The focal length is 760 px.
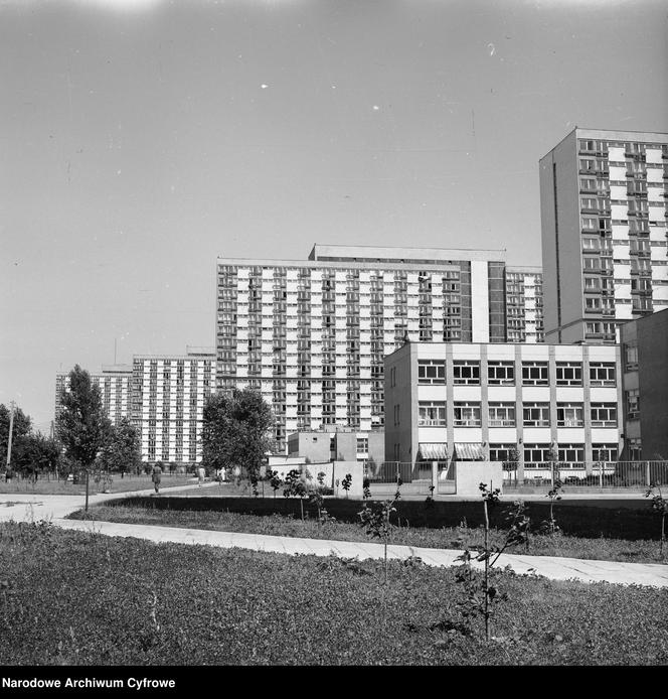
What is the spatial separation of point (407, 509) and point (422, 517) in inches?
162

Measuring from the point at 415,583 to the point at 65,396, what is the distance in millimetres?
45466

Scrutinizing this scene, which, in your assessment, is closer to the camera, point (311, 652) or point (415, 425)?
point (311, 652)

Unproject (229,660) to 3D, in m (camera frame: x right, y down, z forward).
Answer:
(-0.85, 2.53, 6.18)

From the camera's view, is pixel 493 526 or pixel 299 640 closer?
pixel 299 640

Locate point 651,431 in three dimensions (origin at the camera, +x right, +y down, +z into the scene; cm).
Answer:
(2639, 682, 6312)

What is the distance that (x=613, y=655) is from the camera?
21.3 ft

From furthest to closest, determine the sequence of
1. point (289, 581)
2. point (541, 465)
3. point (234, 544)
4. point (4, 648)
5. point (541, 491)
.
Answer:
point (541, 465) → point (541, 491) → point (234, 544) → point (289, 581) → point (4, 648)

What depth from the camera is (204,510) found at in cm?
2425

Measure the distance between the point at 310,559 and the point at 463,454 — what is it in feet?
188

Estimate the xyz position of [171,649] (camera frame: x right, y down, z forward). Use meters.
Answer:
(-1.38, 2.55, 6.46)

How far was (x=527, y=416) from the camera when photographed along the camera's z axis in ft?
225

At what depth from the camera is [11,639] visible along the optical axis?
22.0ft

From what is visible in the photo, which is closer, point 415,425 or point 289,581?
point 289,581

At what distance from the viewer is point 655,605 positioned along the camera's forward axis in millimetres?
8742

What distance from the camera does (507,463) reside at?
51438 millimetres

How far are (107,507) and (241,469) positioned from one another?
48.9 meters

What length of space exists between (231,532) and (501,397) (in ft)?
178

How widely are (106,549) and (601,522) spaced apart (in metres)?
13.8

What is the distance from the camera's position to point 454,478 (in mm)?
43344

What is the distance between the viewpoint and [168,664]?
6.07m

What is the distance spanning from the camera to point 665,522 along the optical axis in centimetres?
2008

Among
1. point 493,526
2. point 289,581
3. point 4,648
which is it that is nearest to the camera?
point 4,648
